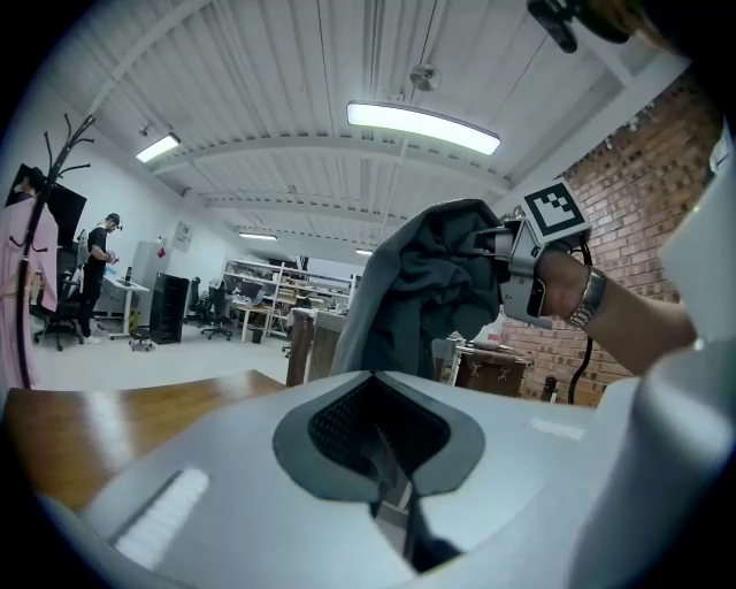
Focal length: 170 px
**Question:** Find the distance between the surface at column 424, row 387 and the camera.
**Answer:** 8.2 centimetres

**Question:** Give me the depth of the surface at column 300, row 426.
**Answer:** 5.0 centimetres

**Question:** How far into the scene is the surface at column 347, row 417, counting from the camera?
**Answer:** 7.6 centimetres

**Question:** Looking at this photo, is the surface at column 376, row 374 farther from the camera than the surface at column 345, row 427? Return a boolean.
**Answer:** true

**Question:** What distance is the surface at column 388, row 380 from the camera at?
**Answer:** 9.0 centimetres

